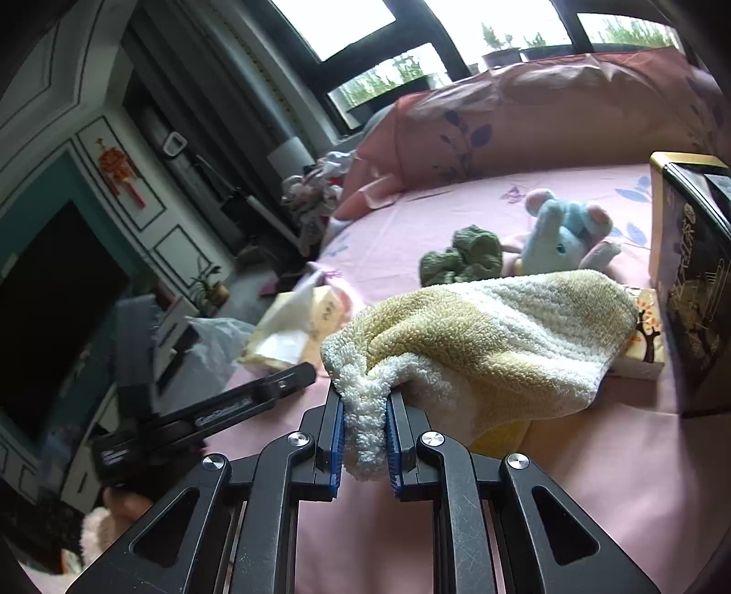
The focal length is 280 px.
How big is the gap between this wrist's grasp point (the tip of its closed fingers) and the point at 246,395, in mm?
68

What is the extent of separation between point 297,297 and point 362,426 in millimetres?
231

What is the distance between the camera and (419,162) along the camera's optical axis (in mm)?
563

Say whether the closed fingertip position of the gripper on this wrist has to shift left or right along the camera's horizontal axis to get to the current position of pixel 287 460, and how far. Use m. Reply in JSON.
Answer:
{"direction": "left", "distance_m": 0.022}

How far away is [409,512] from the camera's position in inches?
6.08

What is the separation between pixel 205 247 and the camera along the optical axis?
6.821 feet

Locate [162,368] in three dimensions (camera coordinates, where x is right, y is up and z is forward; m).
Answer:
(-1.409, -0.392, 1.587)

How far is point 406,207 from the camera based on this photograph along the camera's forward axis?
0.51 meters

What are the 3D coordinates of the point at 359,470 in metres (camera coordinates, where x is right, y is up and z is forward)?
(-0.001, -0.058, 0.092)

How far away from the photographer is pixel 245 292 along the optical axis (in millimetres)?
1962

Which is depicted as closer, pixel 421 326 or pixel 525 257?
pixel 421 326

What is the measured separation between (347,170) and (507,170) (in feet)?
1.30

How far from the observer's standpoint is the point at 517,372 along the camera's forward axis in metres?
0.10

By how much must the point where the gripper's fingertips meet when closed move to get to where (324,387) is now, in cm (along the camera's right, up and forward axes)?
(-4.3, -4.3, 16.1)

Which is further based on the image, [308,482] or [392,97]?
[392,97]

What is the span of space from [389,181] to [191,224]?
6.874 ft

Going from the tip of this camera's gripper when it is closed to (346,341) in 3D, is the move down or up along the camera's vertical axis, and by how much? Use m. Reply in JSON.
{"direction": "up", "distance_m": 0.024}

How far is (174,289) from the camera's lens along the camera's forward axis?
1891 millimetres

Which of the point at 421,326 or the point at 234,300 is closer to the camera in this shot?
the point at 421,326

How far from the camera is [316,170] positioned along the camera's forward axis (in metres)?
0.67

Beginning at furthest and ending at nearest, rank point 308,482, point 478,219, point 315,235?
point 315,235
point 478,219
point 308,482

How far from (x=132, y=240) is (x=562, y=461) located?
98.67 inches

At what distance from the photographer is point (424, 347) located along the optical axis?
110 millimetres

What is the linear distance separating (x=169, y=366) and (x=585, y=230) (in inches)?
85.61

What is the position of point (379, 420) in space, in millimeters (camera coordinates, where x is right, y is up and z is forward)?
(6, -39, 97)

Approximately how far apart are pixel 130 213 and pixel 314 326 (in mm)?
2318

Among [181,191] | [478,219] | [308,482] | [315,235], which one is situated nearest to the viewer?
[308,482]
